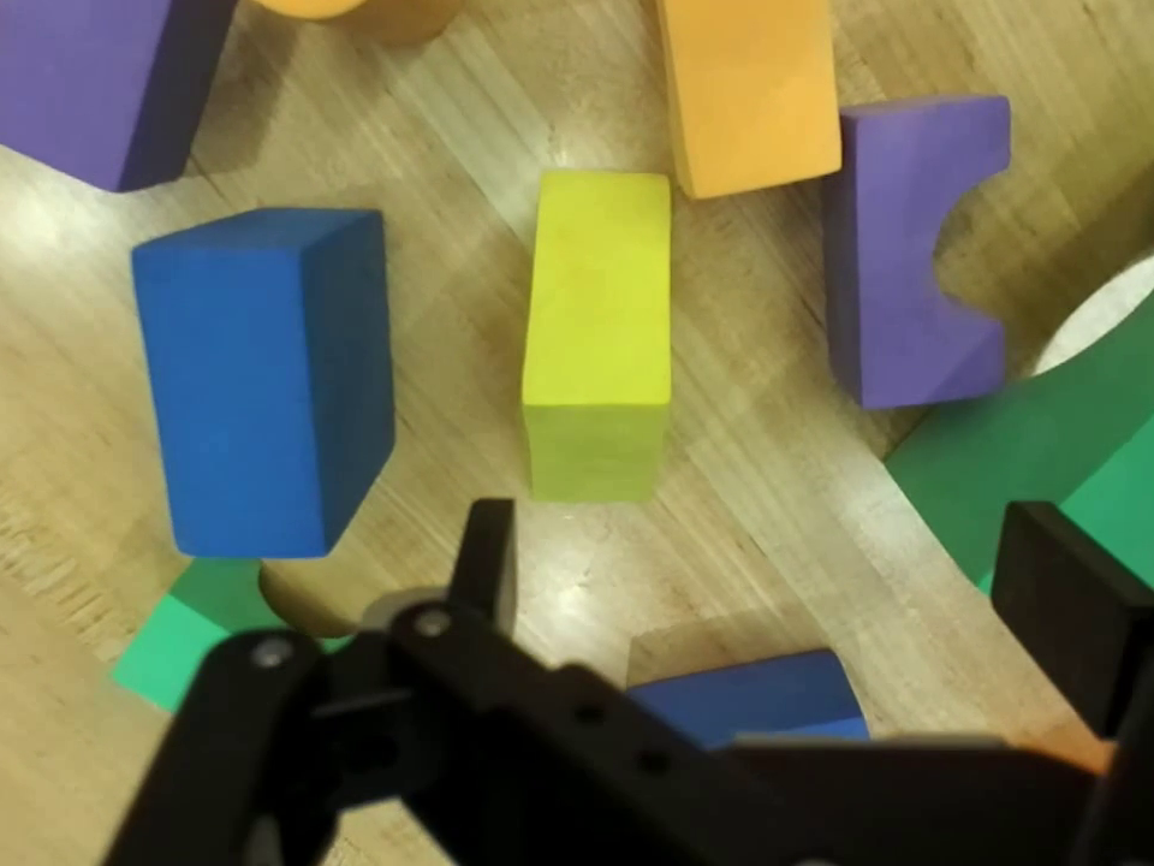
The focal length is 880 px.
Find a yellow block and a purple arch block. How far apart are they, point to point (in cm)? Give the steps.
Yellow block: pixel (596, 344), depth ≈ 22.9 cm
Purple arch block: pixel (916, 350), depth ≈ 23.0 cm
Offset in the image plane ≈ 8.4 cm
Depth offset = 23.0 - 22.9 = 0.1 cm
Distance = √(offset in the image plane² + depth offset²) = √(8.4² + 0.1²) = 8.4 cm
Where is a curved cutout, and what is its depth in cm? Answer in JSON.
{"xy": [1082, 440], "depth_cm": 21.0}
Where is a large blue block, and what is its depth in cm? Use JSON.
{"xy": [260, 286], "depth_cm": 19.0}
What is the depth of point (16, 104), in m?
0.215
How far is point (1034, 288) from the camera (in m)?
0.263
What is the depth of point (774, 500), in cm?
28.9
